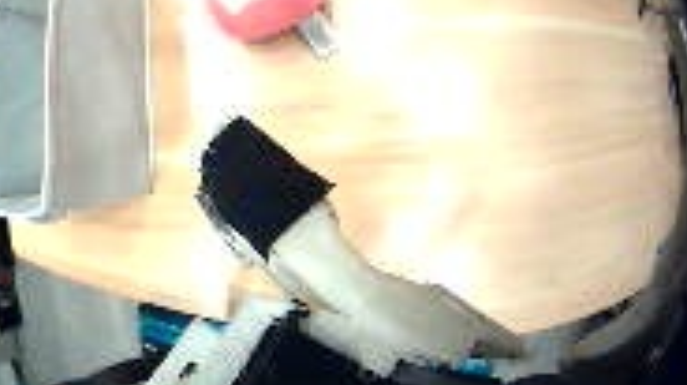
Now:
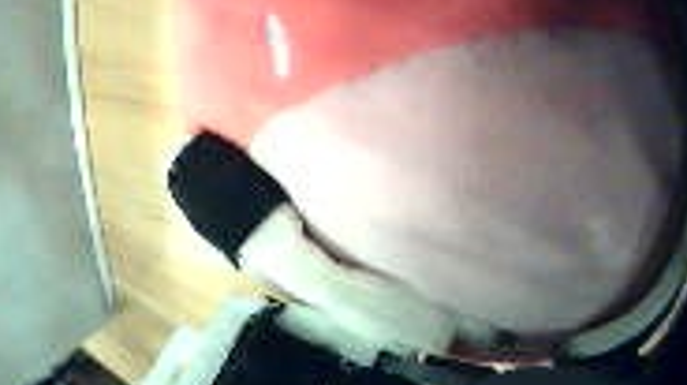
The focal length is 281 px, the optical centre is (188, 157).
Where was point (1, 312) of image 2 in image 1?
[104, 130]
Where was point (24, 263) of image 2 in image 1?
[120, 111]
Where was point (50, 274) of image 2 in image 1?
[128, 127]
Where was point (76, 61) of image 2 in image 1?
[148, 42]
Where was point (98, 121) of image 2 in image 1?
[158, 62]
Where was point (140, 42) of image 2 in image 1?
[179, 27]
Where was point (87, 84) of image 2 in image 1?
[153, 49]
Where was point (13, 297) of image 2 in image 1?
[111, 125]
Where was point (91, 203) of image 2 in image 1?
[149, 105]
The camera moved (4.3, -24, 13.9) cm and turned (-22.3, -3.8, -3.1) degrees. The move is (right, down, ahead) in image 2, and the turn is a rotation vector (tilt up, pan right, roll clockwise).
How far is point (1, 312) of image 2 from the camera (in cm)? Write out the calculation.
In image 1: (104, 130)
Lens distortion: too large to triangulate
Depth by eye ~ 13.5 cm
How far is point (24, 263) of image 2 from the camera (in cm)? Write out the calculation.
In image 1: (120, 111)
Lens distortion: too large to triangulate
Depth by eye ~ 14.6 cm
